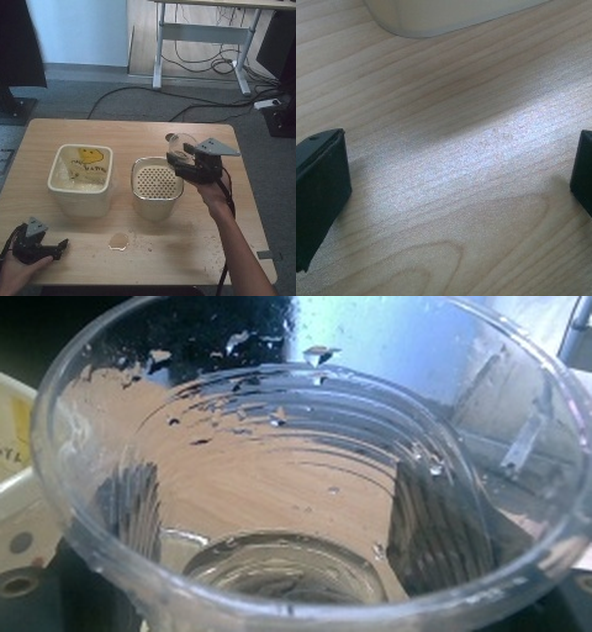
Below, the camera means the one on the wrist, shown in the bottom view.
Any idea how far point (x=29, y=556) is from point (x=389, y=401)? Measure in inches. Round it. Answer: 9 inches
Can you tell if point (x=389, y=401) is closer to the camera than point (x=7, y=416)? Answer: yes
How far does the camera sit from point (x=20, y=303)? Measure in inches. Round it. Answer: 46 inches
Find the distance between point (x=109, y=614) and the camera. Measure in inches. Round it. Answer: 3 inches
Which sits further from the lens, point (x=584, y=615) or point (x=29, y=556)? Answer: point (x=29, y=556)
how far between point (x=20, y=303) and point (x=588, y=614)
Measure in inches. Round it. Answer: 57 inches
